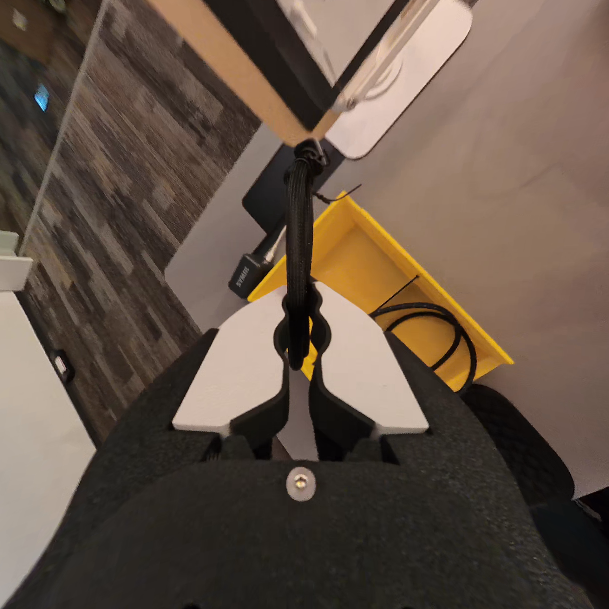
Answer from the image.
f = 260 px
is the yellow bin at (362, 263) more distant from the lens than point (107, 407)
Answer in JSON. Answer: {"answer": false}
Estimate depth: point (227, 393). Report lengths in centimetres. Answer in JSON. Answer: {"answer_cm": 7}
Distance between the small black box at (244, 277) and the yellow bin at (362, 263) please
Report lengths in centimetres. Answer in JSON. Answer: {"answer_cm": 21}
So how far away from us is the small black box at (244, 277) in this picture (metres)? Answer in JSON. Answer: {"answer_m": 0.46}
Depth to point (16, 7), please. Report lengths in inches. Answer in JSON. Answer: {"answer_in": 69}
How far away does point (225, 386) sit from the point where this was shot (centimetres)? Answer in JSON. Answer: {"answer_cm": 7}
